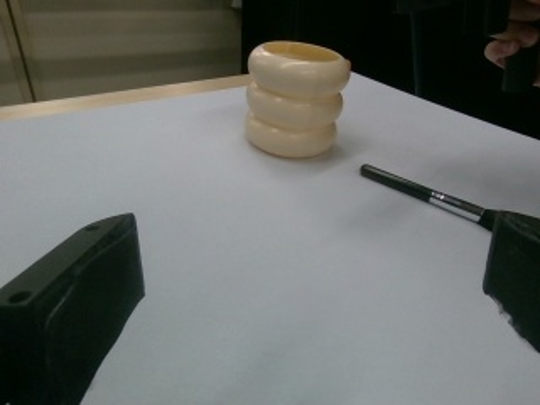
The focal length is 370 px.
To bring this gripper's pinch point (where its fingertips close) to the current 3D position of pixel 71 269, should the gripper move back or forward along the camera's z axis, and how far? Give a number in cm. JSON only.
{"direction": "back", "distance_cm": 4.7}

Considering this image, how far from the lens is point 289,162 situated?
1.242ft

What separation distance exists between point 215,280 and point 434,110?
484mm

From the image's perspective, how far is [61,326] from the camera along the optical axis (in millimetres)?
63

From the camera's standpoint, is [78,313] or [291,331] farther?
[291,331]

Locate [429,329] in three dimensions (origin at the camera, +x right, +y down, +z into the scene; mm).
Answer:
(98, 78, 223)

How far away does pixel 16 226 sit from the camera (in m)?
0.26

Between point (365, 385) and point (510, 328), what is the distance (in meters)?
0.11

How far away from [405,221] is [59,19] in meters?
1.50

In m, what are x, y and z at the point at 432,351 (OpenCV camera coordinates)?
(0.095, 0.087, 0.210)

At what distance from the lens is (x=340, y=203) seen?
0.33 meters

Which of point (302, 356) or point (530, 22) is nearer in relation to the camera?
point (302, 356)

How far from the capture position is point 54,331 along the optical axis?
61mm

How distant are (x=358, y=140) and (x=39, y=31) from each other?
1368 millimetres

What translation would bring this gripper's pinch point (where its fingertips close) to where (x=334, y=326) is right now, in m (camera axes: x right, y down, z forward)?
(0.027, 0.066, 0.104)

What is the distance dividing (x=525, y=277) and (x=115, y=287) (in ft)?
0.29

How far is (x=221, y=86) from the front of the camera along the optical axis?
0.61 meters

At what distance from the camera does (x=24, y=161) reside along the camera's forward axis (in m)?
0.33

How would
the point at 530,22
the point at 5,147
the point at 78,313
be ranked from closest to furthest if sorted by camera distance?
the point at 78,313 → the point at 530,22 → the point at 5,147

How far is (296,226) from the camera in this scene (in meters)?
0.29

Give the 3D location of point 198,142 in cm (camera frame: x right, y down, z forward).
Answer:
(-7.7, -6.4, 39.4)

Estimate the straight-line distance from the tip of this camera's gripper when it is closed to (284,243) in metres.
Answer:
0.16

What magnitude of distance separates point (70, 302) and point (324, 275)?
0.667 ft

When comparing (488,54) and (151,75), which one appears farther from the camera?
(151,75)

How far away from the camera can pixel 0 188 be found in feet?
0.96

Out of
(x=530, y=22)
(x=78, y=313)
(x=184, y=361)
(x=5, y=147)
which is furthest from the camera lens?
(x=5, y=147)

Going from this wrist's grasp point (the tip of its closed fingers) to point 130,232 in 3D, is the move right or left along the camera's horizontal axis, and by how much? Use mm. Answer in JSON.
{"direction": "left", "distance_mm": 44}
